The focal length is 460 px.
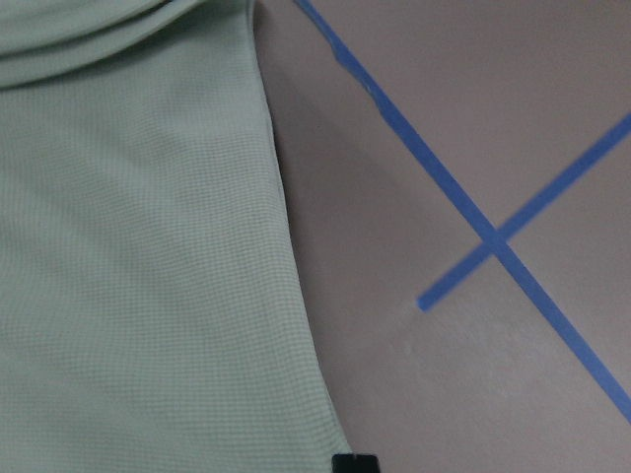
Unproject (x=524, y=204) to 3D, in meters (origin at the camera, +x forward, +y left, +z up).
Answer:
(0.266, -0.121, 0.018)

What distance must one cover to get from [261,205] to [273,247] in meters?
0.025

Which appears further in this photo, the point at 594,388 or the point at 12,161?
the point at 594,388

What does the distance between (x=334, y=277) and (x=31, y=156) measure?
0.569ft

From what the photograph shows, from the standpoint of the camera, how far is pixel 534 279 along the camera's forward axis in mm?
268

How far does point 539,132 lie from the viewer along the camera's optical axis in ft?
0.875

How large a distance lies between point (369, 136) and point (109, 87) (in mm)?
142

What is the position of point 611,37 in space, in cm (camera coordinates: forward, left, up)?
(27.0, -17.6, 11.8)

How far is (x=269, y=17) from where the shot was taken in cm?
25.1

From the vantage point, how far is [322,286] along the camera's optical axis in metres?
0.256

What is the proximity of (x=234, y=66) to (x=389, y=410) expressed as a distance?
21.2 centimetres

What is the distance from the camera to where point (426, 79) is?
0.260 meters

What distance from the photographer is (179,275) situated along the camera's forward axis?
240 millimetres

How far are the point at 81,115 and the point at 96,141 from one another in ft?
0.051

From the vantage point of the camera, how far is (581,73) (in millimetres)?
269

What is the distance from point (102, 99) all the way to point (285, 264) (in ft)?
0.431

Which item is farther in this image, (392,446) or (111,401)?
(392,446)

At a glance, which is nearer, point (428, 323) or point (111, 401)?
point (111, 401)

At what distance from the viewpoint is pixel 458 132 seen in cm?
26.2

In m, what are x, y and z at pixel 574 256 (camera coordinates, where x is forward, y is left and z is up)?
(0.270, -0.153, -0.013)

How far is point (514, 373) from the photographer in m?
0.268
